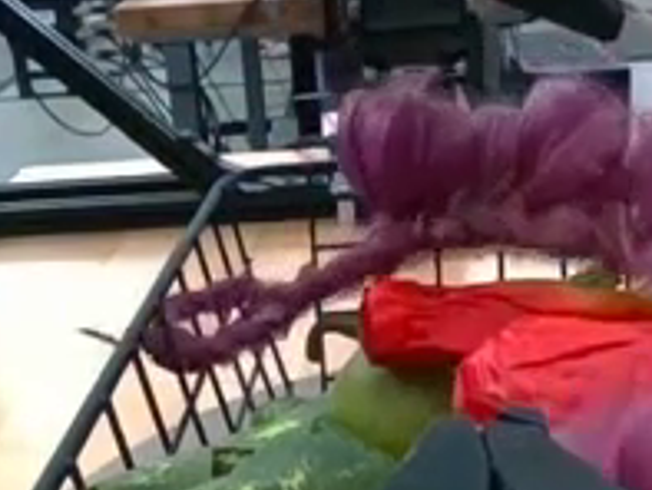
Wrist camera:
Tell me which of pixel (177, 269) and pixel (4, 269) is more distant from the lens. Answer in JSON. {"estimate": "pixel (4, 269)"}
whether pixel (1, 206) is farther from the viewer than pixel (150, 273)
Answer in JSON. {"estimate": true}
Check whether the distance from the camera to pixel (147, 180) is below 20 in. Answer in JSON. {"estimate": false}
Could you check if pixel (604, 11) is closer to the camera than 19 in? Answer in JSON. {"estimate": true}
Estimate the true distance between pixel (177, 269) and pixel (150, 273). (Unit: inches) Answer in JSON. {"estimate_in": 14.2}
